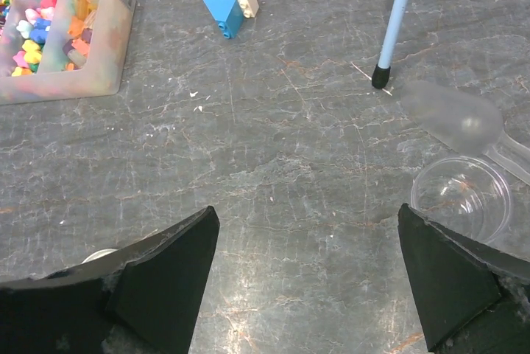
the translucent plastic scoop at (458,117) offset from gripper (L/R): Right: 159 mm
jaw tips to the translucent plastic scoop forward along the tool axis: 183 mm
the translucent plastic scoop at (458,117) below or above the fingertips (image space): Above
